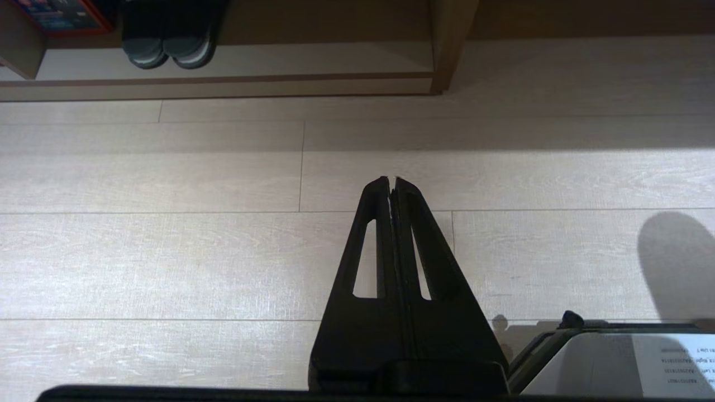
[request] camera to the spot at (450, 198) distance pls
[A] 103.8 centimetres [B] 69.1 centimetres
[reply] [B] 69.1 centimetres
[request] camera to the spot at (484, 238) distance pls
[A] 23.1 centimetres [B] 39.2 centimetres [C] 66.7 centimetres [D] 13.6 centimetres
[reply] [C] 66.7 centimetres
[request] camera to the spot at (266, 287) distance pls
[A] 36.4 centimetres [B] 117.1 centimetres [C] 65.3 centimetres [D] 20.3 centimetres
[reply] [C] 65.3 centimetres
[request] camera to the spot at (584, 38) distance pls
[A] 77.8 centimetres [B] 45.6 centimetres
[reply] [A] 77.8 centimetres
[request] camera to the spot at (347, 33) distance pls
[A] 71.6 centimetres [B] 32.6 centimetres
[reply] [A] 71.6 centimetres
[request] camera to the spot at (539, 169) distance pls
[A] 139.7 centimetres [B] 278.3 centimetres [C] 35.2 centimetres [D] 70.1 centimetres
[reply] [D] 70.1 centimetres
